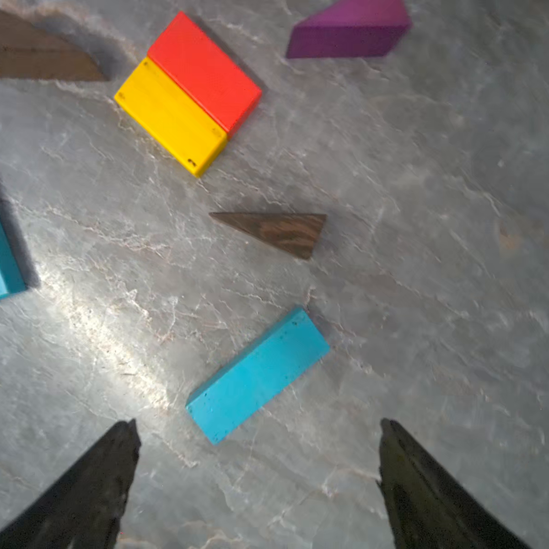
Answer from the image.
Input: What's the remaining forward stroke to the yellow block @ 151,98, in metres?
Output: about 0.130 m
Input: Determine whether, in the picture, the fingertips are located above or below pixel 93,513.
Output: above
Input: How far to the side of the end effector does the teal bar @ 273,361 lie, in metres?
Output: right 0.013 m
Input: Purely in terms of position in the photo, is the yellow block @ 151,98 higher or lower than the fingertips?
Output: higher
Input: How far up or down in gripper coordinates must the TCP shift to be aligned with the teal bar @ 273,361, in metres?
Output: down 0.042 m
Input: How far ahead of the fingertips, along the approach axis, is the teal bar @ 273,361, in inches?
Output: about 3.2 in
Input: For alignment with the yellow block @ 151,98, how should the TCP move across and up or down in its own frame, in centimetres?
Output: left 5.7 cm, up 9.1 cm
